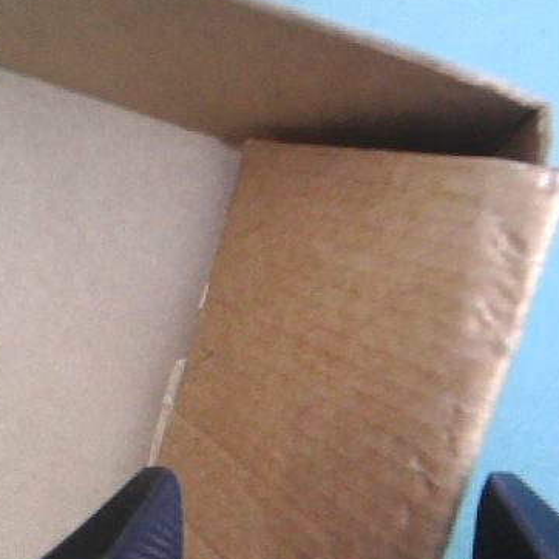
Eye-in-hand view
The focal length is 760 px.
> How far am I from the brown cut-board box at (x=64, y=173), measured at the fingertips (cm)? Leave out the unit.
14.1
